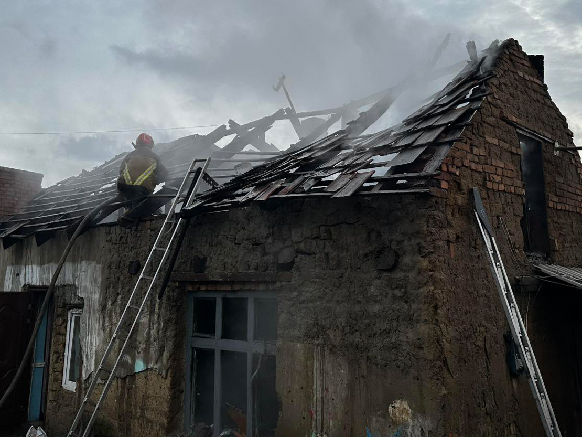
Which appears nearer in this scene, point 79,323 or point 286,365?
point 286,365

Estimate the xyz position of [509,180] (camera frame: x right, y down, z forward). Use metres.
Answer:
(2.13, -0.38, 5.32)

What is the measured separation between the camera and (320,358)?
4.62 meters

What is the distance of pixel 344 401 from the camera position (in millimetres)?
4423

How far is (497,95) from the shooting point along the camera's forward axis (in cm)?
542

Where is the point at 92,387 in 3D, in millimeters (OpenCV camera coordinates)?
(-1952, 1656, 5146)

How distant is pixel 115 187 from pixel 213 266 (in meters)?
4.27

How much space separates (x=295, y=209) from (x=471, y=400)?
83.4 inches

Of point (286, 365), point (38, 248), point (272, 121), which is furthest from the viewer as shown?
point (272, 121)

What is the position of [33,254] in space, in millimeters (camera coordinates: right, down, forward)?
(-4524, 631, 8986)

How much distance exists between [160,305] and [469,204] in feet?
11.7

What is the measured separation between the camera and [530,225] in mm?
5960

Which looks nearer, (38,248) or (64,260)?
(64,260)

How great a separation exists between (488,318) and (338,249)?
1.34 meters

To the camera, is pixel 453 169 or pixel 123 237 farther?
pixel 123 237

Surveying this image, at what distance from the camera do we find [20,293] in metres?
8.55

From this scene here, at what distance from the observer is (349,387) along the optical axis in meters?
4.41

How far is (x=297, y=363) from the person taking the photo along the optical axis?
15.7ft

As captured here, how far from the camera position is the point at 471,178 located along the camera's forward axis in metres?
4.72

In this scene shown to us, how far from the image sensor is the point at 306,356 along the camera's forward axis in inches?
186

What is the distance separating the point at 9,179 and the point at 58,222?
509 centimetres

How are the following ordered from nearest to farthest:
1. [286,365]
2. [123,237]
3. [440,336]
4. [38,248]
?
[440,336], [286,365], [123,237], [38,248]

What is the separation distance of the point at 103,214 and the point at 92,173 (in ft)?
18.2
